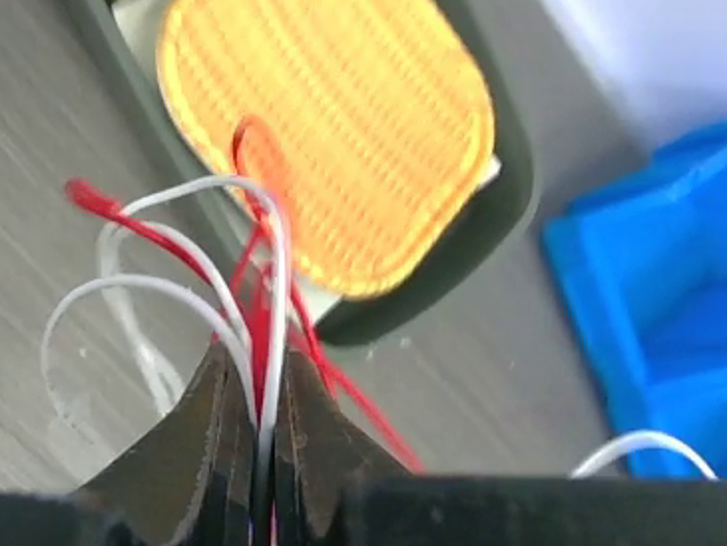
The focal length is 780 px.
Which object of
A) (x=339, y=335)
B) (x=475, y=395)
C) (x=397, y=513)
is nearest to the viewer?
(x=397, y=513)

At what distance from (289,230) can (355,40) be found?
0.14 m

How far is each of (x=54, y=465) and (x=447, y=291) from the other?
251mm

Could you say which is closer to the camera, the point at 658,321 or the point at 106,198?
the point at 106,198

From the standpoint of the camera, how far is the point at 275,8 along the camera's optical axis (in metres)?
0.43

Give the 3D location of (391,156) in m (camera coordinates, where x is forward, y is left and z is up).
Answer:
(0.473, -0.016, 0.070)

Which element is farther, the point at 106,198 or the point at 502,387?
the point at 502,387

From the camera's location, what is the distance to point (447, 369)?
569mm

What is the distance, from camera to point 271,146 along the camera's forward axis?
16.63 inches

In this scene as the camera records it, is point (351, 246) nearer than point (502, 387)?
Yes

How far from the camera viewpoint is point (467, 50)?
0.51 metres

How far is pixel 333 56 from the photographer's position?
18.14 inches

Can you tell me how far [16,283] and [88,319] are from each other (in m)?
0.04

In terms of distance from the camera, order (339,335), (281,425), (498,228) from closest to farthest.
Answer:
1. (281,425)
2. (339,335)
3. (498,228)

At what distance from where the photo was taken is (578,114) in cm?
69.3

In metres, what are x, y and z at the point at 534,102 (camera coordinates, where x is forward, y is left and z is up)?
(0.660, -0.139, 0.140)

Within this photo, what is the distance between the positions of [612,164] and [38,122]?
497 millimetres

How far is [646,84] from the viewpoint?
2.413ft

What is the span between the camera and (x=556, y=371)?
0.64m

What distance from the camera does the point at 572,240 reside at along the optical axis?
601mm

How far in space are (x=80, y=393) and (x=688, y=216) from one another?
584 millimetres

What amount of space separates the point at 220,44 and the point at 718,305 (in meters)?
0.51

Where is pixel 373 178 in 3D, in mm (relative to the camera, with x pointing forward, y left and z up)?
(463, -5, 55)
